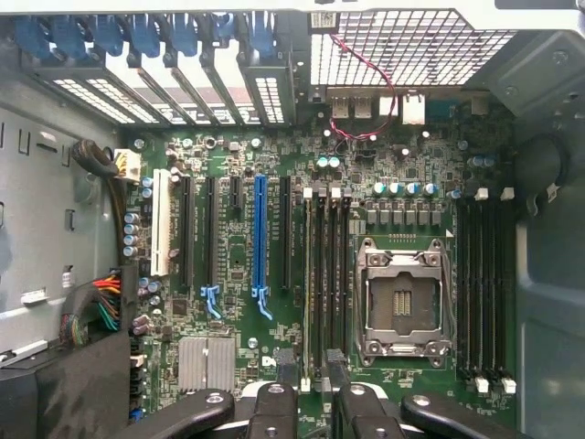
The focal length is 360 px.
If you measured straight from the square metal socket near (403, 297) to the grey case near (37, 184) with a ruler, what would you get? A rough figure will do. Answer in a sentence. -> As the crow flies, the square metal socket near (403, 297) to the grey case near (37, 184) is 27 cm.
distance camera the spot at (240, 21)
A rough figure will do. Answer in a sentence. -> The image puts the spot at (240, 21) at a depth of 18 cm.
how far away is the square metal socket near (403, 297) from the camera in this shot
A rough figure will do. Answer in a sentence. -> The camera depth at the square metal socket near (403, 297) is 29 cm.
